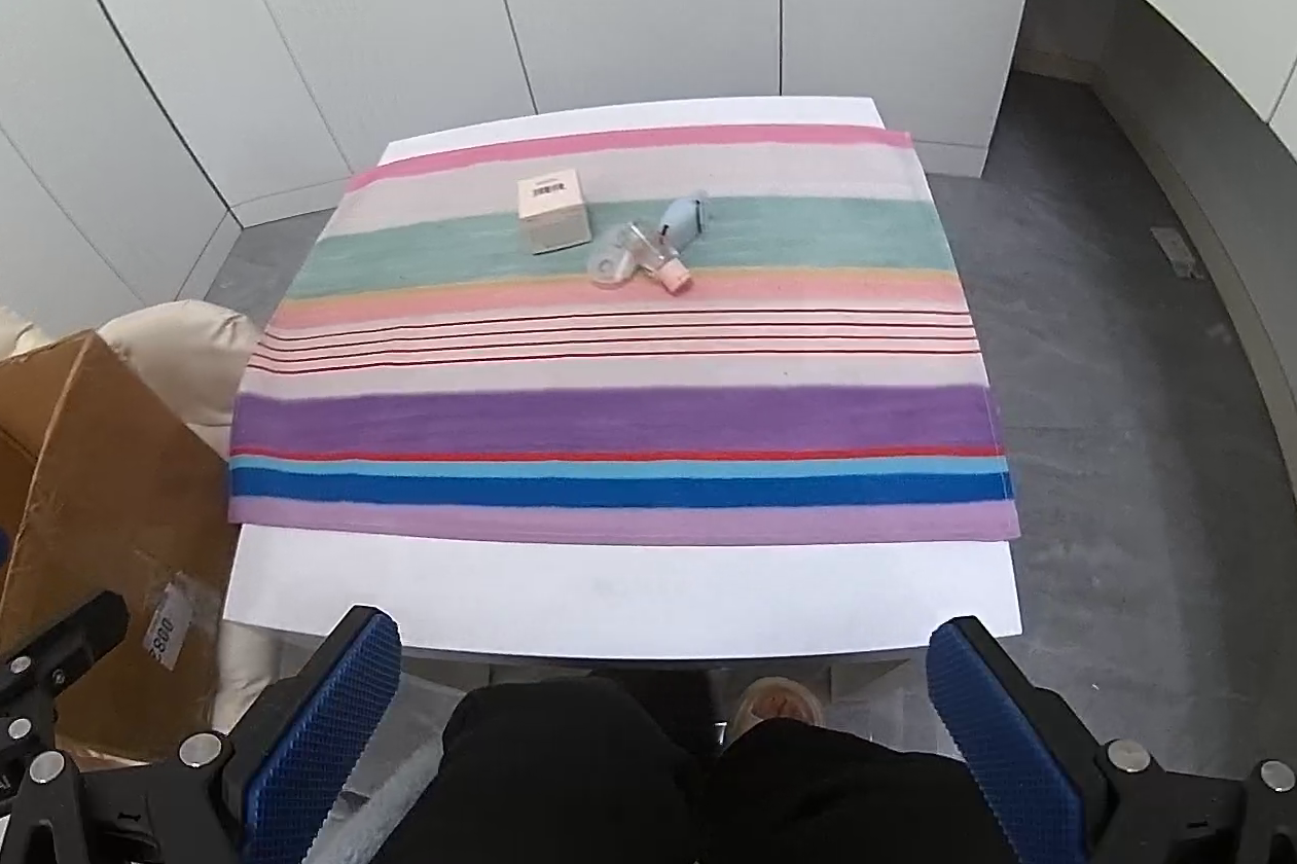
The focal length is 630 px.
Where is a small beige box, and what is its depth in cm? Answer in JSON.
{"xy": [550, 201], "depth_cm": 46.9}
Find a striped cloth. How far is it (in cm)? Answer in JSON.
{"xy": [436, 383], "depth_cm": 45.1}
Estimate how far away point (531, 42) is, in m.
0.957
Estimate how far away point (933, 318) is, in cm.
43.2
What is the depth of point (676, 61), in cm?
99.0
